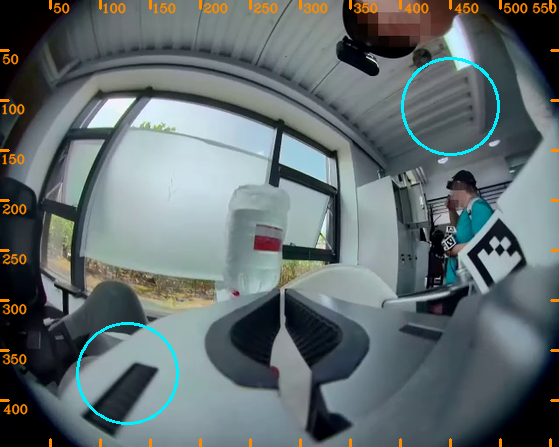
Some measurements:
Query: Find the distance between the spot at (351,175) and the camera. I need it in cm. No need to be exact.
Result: 146 centimetres.
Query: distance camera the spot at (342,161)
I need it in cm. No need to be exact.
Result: 161 centimetres.
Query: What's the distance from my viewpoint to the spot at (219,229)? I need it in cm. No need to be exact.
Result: 105 centimetres.
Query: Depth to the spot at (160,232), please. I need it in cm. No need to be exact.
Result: 83 centimetres.
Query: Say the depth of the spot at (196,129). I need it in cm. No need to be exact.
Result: 101 centimetres.
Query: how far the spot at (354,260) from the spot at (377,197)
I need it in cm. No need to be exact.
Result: 70 centimetres.
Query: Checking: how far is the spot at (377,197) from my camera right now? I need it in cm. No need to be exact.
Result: 113 centimetres.
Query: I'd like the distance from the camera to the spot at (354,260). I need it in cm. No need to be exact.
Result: 124 centimetres.
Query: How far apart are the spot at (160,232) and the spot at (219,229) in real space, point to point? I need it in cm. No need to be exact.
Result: 49 centimetres.
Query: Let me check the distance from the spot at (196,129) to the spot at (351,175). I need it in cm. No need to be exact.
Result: 182 centimetres.
